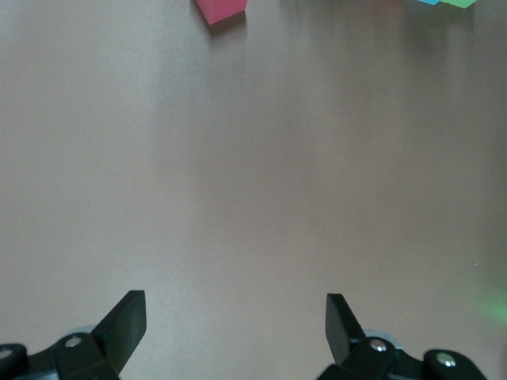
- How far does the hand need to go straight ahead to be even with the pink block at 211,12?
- 26.6 cm
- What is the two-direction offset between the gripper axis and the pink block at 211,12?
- 4.9 cm to the left, then 28.0 cm up
